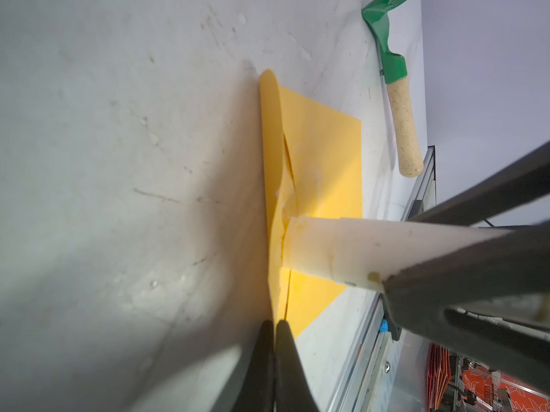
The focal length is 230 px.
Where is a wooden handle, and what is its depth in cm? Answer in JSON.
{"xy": [411, 165], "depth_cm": 23.0}
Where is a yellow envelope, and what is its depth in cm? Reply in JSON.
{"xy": [313, 156], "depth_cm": 12.0}
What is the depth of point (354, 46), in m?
0.163
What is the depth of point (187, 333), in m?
0.072
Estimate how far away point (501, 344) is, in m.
0.062
